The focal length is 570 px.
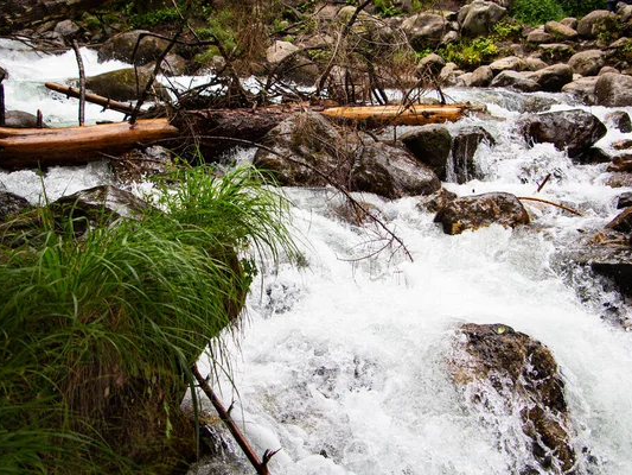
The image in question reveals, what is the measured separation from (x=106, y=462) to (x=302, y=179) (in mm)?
4434

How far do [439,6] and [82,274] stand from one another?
17061 mm

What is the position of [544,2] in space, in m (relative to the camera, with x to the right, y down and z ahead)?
(6.88, -7.04, 17.09)

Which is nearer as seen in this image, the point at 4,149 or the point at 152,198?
the point at 152,198

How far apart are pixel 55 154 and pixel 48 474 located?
193 inches

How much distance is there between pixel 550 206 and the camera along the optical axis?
21.4 feet

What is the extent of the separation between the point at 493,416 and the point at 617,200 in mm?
4609

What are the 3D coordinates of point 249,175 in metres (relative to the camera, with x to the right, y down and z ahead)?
(-0.34, -0.32, 2.91)

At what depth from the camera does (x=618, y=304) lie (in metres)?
4.53

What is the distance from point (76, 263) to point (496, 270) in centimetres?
383

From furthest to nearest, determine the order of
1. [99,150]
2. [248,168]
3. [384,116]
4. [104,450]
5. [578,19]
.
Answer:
[578,19], [384,116], [99,150], [248,168], [104,450]

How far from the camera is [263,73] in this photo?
8.21 metres

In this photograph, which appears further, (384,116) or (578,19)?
(578,19)

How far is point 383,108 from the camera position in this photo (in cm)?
724

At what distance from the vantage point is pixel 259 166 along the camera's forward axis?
600 cm

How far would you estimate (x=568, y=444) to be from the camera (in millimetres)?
3024

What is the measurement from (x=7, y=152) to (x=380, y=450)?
483 cm

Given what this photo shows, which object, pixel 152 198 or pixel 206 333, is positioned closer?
pixel 206 333

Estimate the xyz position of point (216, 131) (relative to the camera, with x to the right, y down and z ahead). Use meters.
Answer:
(-1.08, -1.15, 6.19)

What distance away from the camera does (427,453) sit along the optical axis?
288 cm

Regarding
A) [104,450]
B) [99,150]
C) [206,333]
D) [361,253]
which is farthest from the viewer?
[99,150]

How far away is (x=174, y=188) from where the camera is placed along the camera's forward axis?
9.52 feet

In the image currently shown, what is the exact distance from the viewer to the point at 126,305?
1.93 m
